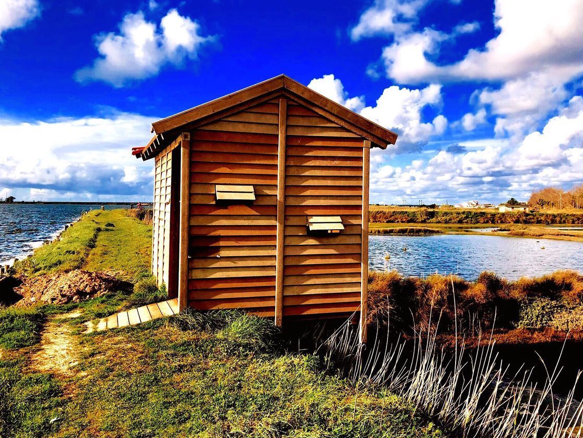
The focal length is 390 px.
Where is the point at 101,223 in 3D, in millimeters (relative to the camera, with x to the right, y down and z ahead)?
(-17328, 361, 35483)

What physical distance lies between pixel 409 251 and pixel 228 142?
19.3m

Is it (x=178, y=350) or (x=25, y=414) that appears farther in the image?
(x=178, y=350)

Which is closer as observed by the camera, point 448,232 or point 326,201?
point 326,201

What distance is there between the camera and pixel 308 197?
8130 mm

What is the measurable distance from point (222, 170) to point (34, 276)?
9018 millimetres

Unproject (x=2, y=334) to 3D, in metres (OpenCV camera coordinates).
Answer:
(-5.06, 2.02, 6.81)

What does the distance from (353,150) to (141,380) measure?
19.3ft

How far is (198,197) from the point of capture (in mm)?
7445

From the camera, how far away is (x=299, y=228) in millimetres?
8100

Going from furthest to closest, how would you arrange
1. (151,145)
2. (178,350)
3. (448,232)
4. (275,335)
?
(448,232) > (151,145) > (275,335) > (178,350)

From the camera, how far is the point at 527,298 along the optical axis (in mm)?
14415

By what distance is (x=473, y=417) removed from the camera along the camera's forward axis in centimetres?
612

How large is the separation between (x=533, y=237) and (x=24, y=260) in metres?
39.5

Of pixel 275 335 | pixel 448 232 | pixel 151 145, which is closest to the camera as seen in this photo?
pixel 275 335

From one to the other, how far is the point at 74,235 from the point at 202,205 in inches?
866

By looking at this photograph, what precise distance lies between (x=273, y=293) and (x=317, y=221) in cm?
173

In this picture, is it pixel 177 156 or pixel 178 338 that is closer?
pixel 178 338

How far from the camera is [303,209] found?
8.11 metres

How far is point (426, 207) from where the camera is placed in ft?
247

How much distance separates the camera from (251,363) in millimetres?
5843

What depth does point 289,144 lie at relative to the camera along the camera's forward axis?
8.00m

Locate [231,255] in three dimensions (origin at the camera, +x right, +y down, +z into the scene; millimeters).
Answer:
(-1170, 716, 7663)
